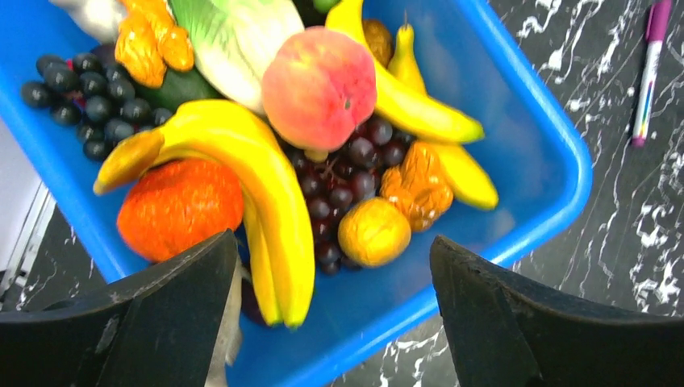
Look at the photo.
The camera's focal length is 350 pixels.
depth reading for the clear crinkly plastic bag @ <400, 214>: clear crinkly plastic bag not visible
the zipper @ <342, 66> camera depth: no zipper in this image
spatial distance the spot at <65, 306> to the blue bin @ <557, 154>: 25.4 centimetres
